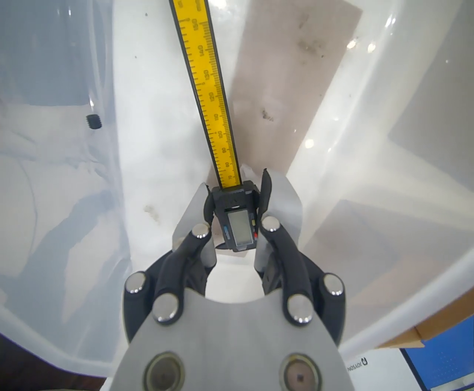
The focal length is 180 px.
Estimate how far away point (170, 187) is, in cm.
14.1
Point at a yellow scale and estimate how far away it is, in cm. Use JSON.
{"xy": [191, 15], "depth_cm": 7.0}
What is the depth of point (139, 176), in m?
0.13
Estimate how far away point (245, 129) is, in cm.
11.9
